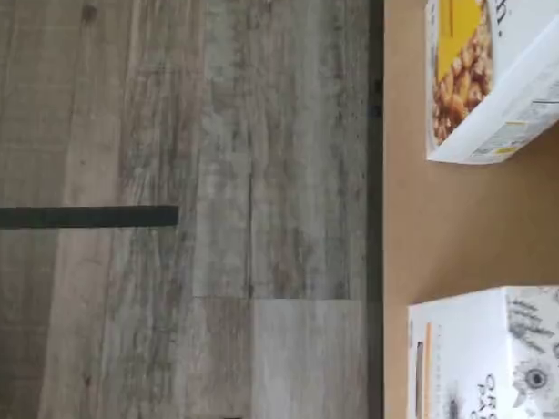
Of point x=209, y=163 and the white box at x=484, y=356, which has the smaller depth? The white box at x=484, y=356
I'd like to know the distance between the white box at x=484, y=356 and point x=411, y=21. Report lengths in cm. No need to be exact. 30 cm
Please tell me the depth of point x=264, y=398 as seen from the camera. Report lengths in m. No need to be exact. 0.45 m
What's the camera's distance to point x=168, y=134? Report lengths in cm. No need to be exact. 50 cm
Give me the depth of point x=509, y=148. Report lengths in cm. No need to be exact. 38 cm
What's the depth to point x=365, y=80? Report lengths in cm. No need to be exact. 51 cm
